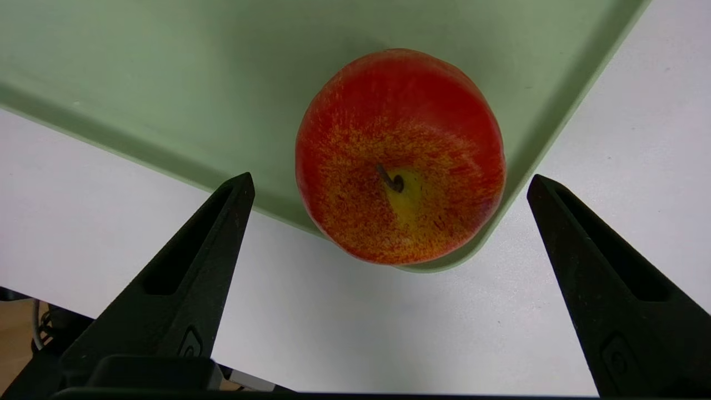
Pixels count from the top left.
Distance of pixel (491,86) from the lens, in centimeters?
16.6cm.
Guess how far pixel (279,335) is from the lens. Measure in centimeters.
24.4cm.
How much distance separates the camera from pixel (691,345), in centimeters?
6.3cm.
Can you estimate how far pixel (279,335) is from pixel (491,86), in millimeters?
200mm.
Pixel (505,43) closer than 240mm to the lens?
Yep.
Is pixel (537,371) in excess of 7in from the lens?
Yep.
